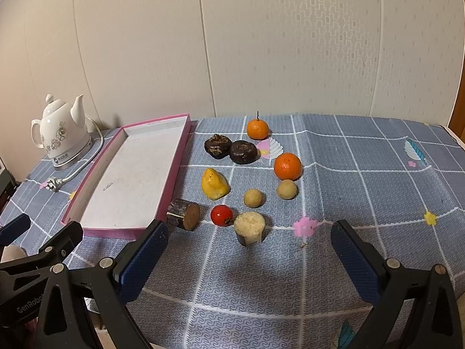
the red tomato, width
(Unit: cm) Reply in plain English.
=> roughly 2.6 cm
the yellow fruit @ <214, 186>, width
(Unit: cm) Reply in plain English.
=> roughly 4.0 cm
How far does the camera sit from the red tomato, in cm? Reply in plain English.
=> The depth is 21.5 cm.
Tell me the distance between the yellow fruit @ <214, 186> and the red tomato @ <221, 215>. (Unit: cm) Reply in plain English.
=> Around 5.0 cm, point to point.
